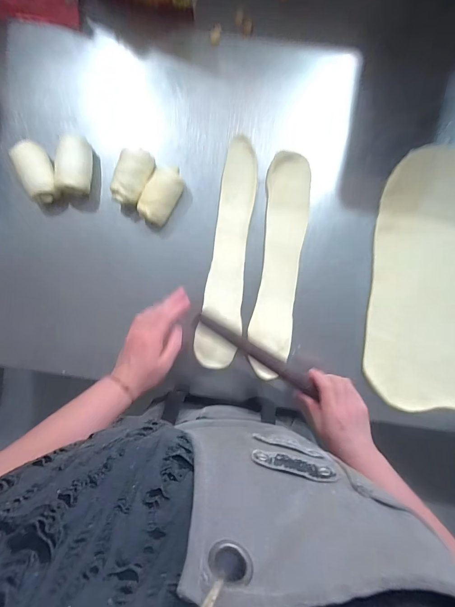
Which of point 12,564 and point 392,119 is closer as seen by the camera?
point 12,564

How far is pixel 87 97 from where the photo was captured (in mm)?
554

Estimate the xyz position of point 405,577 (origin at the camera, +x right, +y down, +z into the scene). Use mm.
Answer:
(86, 133, 151)

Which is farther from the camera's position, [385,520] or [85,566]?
[385,520]

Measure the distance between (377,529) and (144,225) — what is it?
1.691ft

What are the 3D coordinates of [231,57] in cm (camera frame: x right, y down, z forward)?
(0.7, -44.2, 56.1)

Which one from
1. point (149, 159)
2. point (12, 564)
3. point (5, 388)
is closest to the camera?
point (12, 564)

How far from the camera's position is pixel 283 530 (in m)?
0.196

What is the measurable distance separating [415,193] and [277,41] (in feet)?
1.211

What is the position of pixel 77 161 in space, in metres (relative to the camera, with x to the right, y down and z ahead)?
(-0.252, -0.239, 0.525)

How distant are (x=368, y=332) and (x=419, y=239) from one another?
19.0 cm

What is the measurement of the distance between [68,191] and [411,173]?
0.597 m

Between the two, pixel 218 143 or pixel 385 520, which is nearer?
pixel 385 520

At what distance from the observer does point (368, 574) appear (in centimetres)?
16.3

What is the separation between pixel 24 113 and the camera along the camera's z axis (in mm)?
557

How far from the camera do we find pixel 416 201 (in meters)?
0.559

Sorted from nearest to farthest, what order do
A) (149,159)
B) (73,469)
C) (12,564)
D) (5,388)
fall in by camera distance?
(12,564) < (73,469) < (149,159) < (5,388)

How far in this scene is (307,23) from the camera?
1.815ft

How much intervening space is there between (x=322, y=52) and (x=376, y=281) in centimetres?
42.8

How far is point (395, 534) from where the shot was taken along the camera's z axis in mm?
197

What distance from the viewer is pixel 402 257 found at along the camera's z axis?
0.567m

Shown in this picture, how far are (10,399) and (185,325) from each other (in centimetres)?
128.2

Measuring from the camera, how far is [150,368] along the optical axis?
1.408 ft
